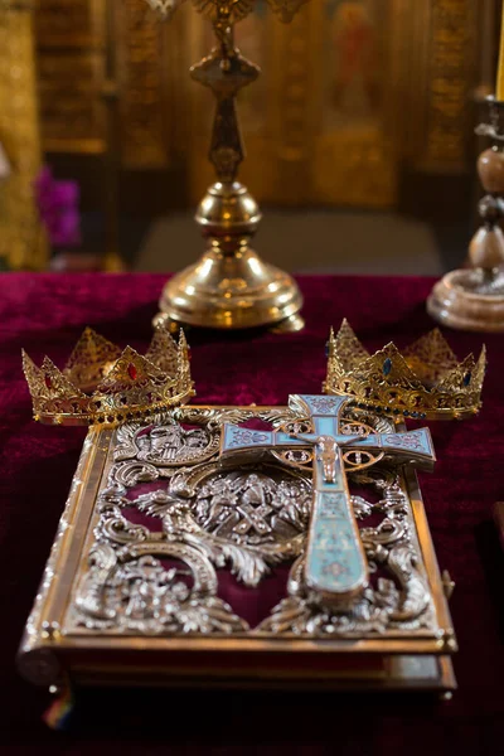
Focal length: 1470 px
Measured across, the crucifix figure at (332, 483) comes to 16 cm.
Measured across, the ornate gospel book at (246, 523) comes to 27 cm.
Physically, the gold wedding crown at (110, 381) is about 14 cm in length.
